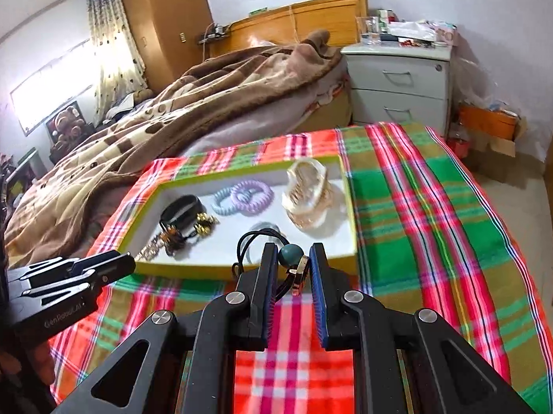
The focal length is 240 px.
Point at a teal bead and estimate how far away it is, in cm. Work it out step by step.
Position in the image: (289, 255)
Edge pixels: (283, 265), (296, 244)
Size in the image = √((296 - 283)² + (265 - 244)²) = 25 px
Actual size ≈ 1.3 cm
Depth = focal length · actual size / size in the image = 240 · 1.3 / 25 = 12.5 cm
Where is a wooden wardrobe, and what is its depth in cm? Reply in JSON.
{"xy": [158, 4], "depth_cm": 130.7}
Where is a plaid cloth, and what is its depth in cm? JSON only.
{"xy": [436, 246], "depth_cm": 19.7}
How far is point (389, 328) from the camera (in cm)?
5.8
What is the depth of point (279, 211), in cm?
28.2
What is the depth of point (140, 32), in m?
1.61
